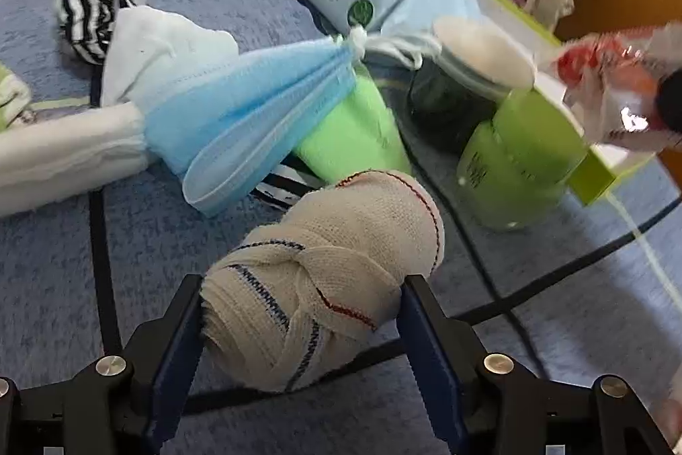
the bandage roll breadth: 44 millimeters
depth reading for the bandage roll: 103 millimeters
